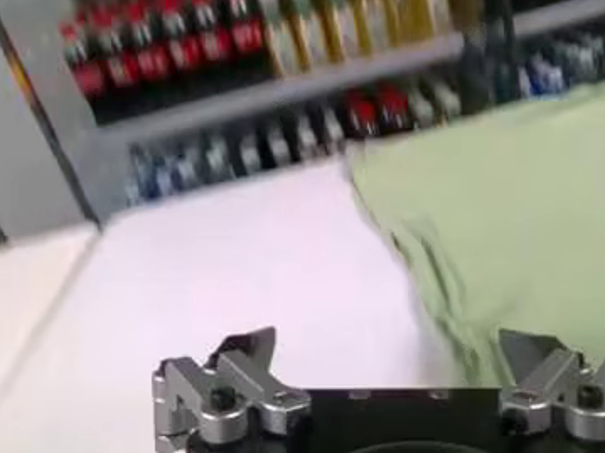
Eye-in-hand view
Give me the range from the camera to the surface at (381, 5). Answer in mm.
1194
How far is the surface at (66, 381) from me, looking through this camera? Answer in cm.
34.1
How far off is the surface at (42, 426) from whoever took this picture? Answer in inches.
12.5
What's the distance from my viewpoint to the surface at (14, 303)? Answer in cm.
41.7
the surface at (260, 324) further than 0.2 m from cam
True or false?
True
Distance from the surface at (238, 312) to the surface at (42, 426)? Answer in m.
0.120
